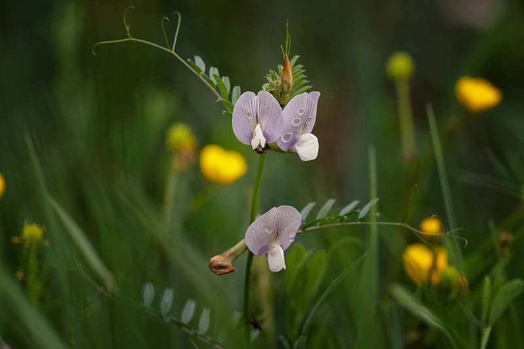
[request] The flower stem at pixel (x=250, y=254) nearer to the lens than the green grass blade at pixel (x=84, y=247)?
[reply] Yes.
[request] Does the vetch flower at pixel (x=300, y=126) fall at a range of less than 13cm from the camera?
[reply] No.
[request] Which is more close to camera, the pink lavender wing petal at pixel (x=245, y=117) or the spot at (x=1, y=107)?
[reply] pink lavender wing petal at pixel (x=245, y=117)
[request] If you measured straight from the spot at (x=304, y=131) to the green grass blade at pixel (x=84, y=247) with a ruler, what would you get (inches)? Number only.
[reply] 4.2
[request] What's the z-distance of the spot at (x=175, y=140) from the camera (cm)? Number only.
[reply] 42.2
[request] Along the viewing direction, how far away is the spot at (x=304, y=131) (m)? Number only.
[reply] 0.270
